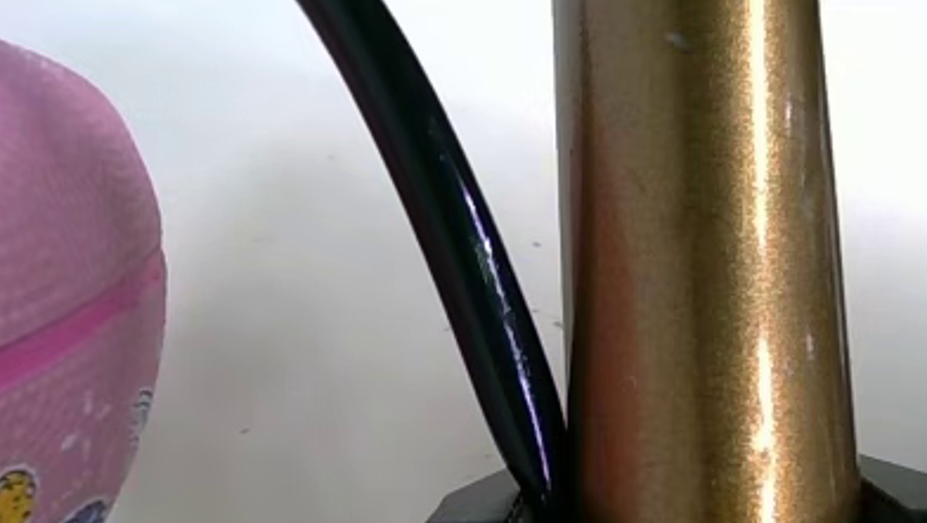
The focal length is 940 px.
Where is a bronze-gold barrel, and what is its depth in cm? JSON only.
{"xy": [701, 242], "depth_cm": 8.2}
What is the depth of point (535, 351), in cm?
9.3
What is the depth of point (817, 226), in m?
0.086
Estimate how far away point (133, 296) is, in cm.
12.3
